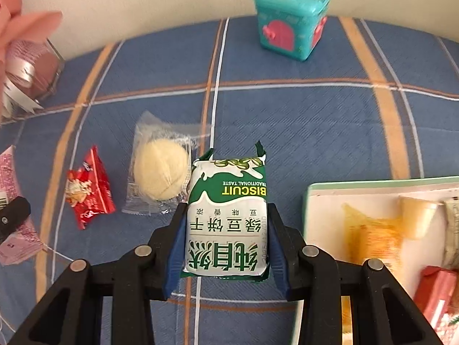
### How wide must the gripper open to fit around the green cookie packet at pixel 226,234? Reply in plain English.
My estimate is 3.8cm.

### Which is closest to the camera between the green cookie packet at pixel 226,234 and the teal box at pixel 291,7? Reply in plain English.
Going with the green cookie packet.

### What's the length of the vector from the green cookie packet at pixel 226,234 to the teal box at pixel 291,7? Reply in plain English.
Approximately 22.6cm.

